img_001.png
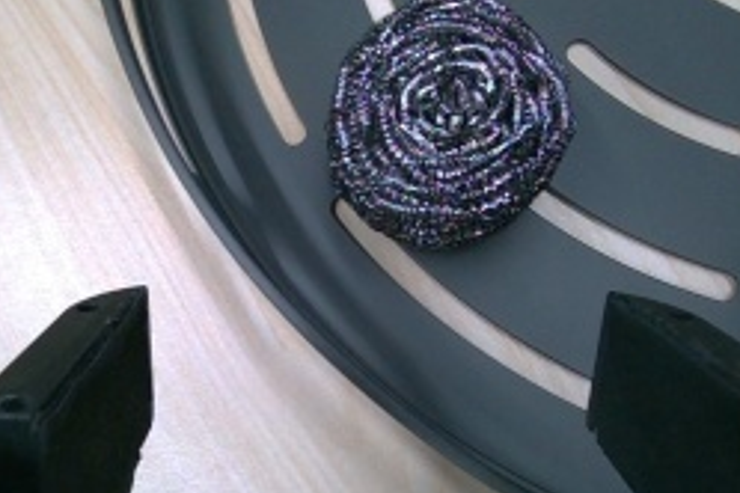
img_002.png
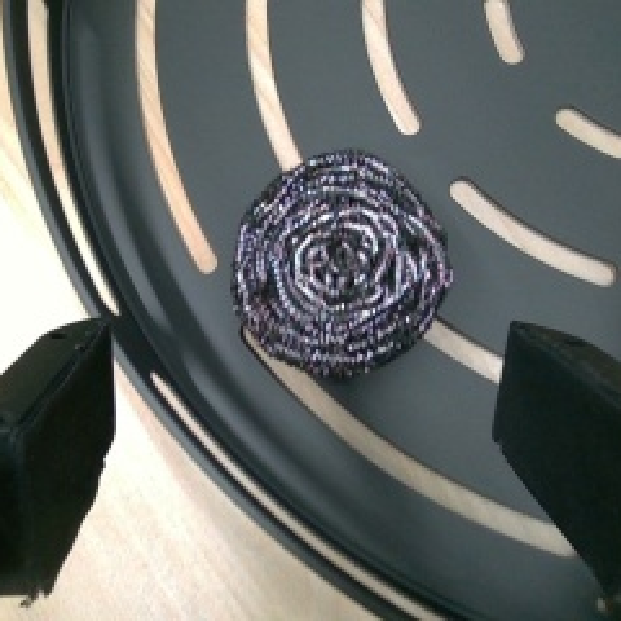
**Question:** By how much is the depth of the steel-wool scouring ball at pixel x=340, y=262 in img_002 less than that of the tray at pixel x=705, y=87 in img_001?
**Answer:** 3.7 cm

